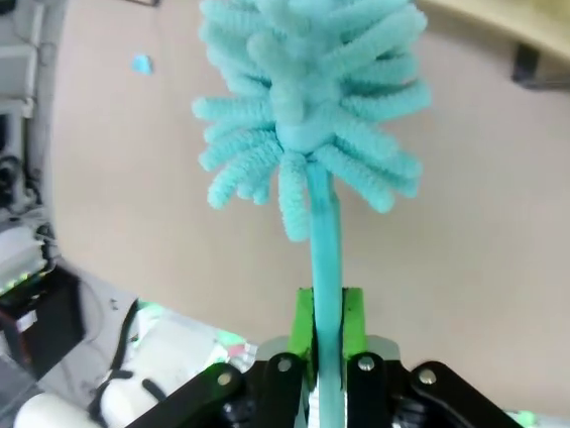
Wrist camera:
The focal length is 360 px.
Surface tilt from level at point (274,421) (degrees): 88
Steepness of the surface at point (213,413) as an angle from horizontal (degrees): 52
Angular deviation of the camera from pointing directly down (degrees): 25
